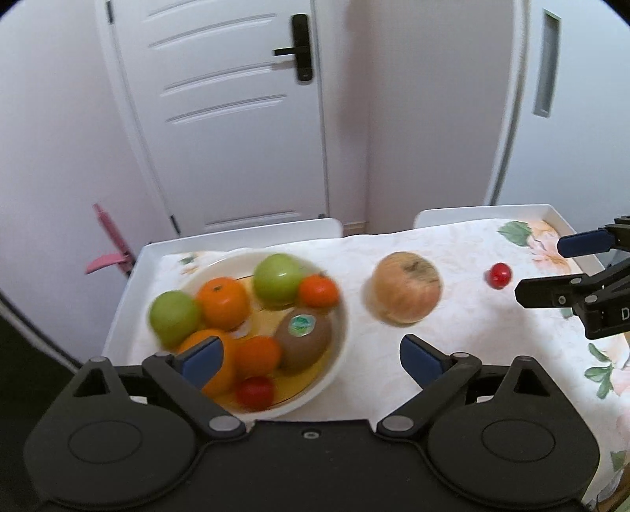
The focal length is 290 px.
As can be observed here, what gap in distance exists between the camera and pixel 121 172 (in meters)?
0.944

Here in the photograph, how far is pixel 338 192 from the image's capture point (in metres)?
1.335

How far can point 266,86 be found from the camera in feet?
3.106

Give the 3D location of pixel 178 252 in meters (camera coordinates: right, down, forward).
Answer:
(-0.185, -0.027, 0.380)

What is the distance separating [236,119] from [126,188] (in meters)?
0.527

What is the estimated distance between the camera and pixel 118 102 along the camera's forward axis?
2.785 ft

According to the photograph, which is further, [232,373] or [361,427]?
[232,373]

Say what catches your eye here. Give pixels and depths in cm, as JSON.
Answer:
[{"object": "table", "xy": [492, 339], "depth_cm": 26.9}, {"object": "white bowl", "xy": [339, 347], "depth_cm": 25.3}, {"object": "small red tomato", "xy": [255, 391], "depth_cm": 22.7}, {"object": "kiwi", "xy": [304, 341], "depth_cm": 24.8}]

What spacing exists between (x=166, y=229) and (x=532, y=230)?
1.453 metres

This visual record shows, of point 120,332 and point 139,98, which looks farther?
point 139,98

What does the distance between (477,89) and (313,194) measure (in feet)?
3.265

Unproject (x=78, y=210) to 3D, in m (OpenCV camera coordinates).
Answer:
(-0.732, -0.194, 0.691)

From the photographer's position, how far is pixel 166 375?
8.0 centimetres

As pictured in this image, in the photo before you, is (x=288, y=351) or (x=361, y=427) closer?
(x=361, y=427)

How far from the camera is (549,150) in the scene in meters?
0.380

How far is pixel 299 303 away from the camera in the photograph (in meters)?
0.284

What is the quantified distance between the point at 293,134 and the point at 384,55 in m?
0.500

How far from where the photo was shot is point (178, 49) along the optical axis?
30.48 inches
